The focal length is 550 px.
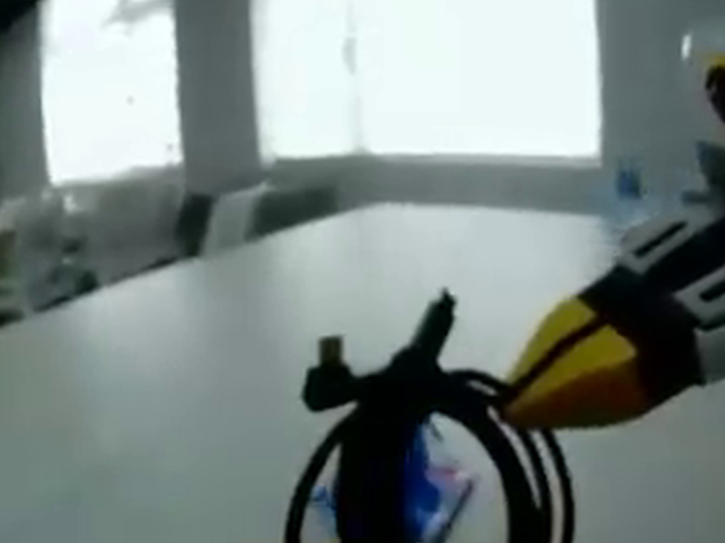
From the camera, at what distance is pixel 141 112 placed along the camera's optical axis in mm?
3393

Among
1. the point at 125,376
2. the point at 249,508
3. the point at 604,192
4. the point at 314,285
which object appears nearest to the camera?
the point at 249,508

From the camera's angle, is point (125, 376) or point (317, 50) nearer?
point (125, 376)

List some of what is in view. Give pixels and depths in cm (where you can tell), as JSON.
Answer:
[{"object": "coiled black cable", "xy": [410, 453]}, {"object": "white table", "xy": [16, 492], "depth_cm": 40.9}]

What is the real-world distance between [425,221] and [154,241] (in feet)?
4.77

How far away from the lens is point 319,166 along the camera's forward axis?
2792 mm

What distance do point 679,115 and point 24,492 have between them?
7.549ft

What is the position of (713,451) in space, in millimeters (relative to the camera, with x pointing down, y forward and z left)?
(162, 424, -336)

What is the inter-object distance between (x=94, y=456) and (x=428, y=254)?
0.90 meters

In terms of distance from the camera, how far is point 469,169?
2.39m

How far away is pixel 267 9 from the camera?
275.9 centimetres

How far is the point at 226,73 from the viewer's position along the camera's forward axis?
292.4 cm

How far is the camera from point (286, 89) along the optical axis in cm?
282.4

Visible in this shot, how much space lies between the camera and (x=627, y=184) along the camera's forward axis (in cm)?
140.7

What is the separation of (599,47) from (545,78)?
282 millimetres

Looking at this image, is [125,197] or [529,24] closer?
[529,24]

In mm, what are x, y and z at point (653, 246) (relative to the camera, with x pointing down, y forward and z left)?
(-11, 188, -110)

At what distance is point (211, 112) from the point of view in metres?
3.04
